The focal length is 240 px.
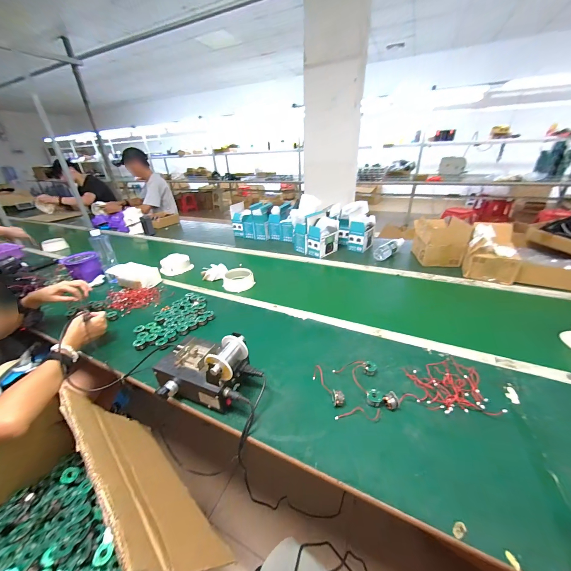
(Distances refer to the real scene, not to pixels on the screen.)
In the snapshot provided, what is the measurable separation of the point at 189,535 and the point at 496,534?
0.507 m

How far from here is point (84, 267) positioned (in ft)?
3.656

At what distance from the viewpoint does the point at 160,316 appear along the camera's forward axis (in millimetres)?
818

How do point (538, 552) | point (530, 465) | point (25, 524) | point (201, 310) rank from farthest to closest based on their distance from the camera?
1. point (201, 310)
2. point (25, 524)
3. point (530, 465)
4. point (538, 552)

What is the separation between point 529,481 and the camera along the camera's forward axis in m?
0.400

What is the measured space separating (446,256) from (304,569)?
1165 mm

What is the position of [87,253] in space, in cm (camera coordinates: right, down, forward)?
(-96.3, -15.4, 118.9)

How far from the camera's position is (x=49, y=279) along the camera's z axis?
3.473 feet

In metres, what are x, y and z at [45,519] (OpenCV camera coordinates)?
(-0.474, 0.461, 0.482)

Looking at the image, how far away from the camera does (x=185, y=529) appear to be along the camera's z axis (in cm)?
46.7

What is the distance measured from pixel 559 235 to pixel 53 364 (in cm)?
176.3

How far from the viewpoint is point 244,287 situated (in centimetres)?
101.7

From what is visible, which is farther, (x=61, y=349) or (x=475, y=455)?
(x=61, y=349)

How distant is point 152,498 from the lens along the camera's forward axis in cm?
47.2

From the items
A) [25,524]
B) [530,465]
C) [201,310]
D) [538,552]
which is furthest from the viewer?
[201,310]

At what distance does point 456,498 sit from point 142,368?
703mm

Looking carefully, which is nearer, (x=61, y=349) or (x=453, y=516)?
(x=453, y=516)

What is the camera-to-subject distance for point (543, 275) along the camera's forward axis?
973 mm

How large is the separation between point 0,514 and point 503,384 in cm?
111.7

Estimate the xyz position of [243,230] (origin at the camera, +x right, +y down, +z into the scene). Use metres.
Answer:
(-0.269, -0.354, 1.577)

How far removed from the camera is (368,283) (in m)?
1.278

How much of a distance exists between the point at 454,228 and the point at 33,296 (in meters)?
1.548

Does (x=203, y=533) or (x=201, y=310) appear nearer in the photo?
(x=203, y=533)
